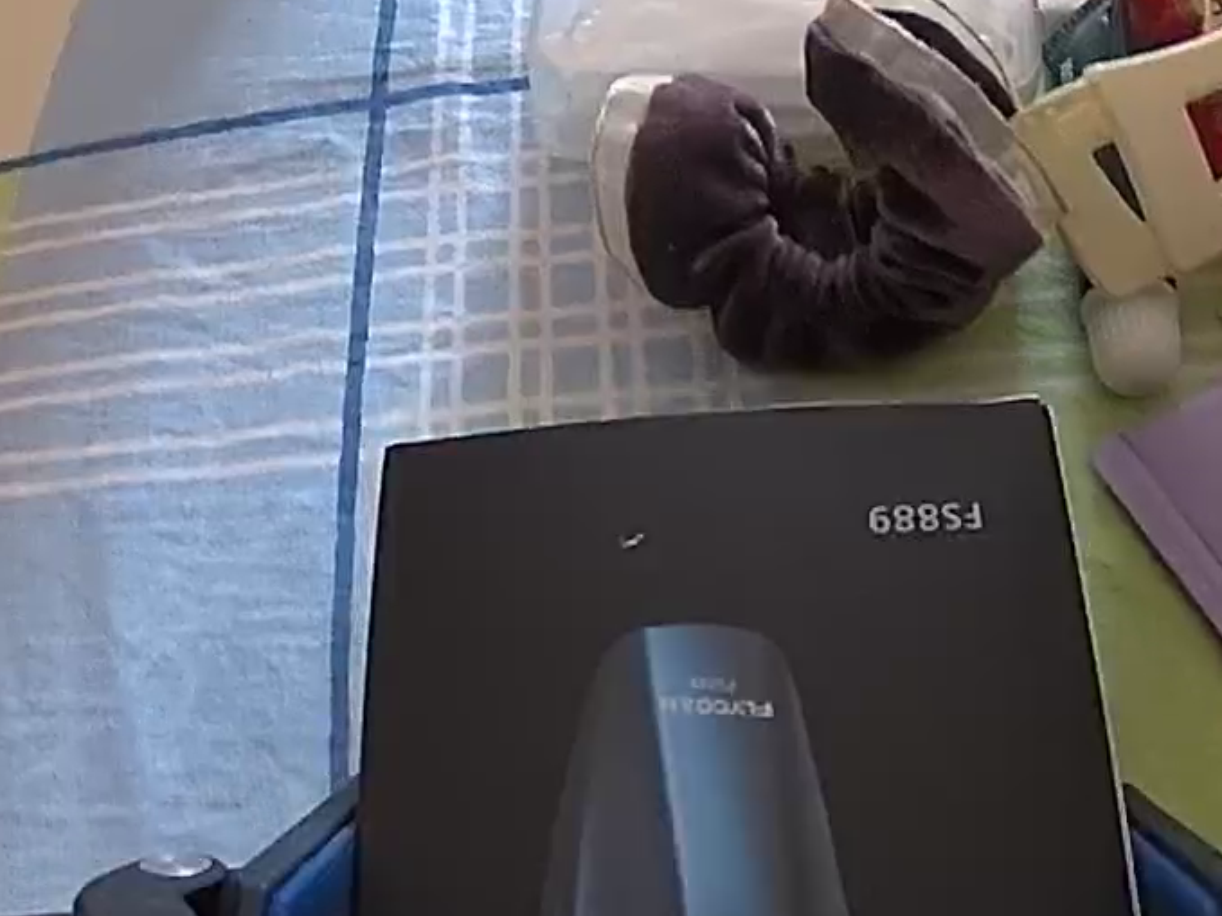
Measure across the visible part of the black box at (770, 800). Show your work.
Actual size: about 7.4 cm
Edges: (360, 813), (1118, 790)
Apparent size = sqrt((1118 - 360)^2 + (813 - 790)^2) = 758 px
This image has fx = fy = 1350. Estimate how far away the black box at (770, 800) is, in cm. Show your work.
Distance from the camera = focal length * actual size / apparent size = 1350 * 7.4 / 758 = 13.2 cm
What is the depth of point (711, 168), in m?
0.183
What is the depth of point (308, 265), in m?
0.219
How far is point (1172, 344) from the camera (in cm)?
19.7
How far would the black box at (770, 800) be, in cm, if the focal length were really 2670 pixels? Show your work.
Distance from the camera = focal length * actual size / apparent size = 2670 * 7.4 / 758 = 26.1 cm
